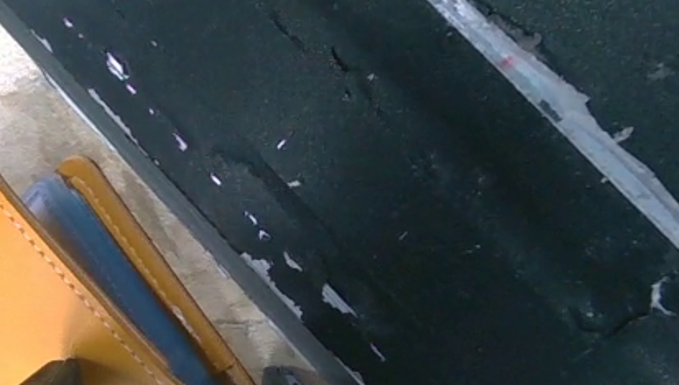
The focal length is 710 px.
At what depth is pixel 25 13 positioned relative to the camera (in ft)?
0.457

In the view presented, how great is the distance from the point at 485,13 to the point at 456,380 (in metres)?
0.062

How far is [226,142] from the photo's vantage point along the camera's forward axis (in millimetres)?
131

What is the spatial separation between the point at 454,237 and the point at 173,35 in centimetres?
6.1

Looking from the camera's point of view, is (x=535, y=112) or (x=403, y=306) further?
(x=403, y=306)

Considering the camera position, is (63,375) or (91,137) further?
(91,137)

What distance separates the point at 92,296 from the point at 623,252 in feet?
0.303

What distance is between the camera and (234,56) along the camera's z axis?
12.4cm

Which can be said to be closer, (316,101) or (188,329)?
(316,101)

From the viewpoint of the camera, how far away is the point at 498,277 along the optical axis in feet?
0.390

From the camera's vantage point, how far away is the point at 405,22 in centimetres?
11.1

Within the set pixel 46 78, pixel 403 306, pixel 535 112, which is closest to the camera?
pixel 535 112

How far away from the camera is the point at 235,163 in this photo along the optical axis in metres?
0.132

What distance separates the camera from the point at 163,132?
13.5cm

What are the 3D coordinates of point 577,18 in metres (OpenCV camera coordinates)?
(0.030, -0.022, 0.100)

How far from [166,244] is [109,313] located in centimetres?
2.1

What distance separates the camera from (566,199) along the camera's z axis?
0.362ft

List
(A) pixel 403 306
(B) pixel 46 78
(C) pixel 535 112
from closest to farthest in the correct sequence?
(C) pixel 535 112 → (A) pixel 403 306 → (B) pixel 46 78

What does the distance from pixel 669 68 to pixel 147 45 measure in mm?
84

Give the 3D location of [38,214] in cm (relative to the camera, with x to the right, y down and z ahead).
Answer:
(-6.5, 0.4, 14.6)

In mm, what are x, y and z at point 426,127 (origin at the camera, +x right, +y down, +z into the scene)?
(13, -10, 116)

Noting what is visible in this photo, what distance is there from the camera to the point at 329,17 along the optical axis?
0.116 metres
